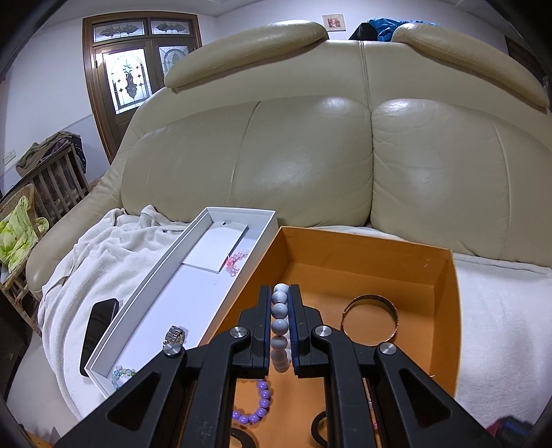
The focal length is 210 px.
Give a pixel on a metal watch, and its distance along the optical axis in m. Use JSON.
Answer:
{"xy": [174, 336], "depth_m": 0.205}

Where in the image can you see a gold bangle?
(371, 319)

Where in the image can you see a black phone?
[98,327]

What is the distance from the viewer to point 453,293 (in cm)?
13.9

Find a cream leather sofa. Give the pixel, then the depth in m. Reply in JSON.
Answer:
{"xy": [311, 155], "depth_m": 0.326}

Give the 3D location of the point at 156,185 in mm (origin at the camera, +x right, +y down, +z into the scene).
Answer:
(-293, -125, 450)

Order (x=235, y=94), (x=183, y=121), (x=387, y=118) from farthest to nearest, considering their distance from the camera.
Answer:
(x=183, y=121), (x=235, y=94), (x=387, y=118)

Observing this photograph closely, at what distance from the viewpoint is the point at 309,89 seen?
0.377 meters

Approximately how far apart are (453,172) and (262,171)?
317mm

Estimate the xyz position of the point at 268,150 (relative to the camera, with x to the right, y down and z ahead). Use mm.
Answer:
(-12, -151, 348)

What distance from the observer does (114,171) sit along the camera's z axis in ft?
1.956

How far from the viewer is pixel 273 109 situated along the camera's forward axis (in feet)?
1.224

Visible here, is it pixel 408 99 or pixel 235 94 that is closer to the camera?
pixel 408 99

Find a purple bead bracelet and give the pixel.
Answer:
[260, 403]

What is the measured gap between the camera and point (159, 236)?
0.377 metres

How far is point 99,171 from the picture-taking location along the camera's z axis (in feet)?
5.644

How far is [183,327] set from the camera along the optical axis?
8.80 inches

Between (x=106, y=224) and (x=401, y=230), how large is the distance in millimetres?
725

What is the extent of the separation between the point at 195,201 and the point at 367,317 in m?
0.366

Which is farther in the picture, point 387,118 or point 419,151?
point 387,118

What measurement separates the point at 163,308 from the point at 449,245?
0.428m

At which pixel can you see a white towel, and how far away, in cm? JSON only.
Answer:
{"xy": [104, 262], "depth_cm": 32.4}

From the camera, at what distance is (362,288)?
22.3 cm
